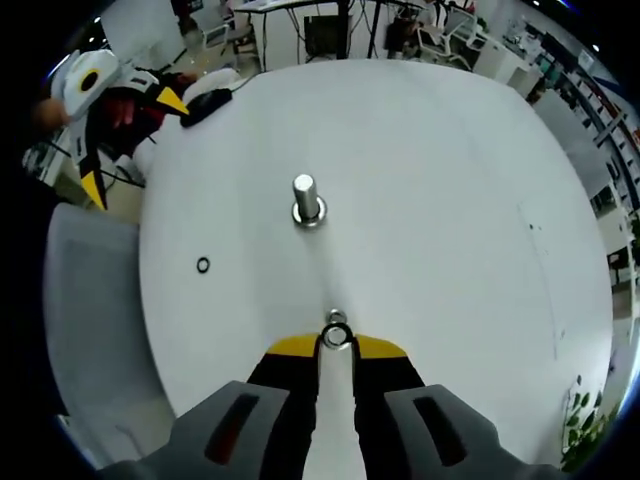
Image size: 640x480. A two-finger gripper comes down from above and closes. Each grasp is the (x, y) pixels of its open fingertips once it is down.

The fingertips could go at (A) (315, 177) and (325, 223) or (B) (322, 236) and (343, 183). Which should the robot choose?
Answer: A

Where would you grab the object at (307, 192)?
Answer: [[288, 188], [328, 214]]

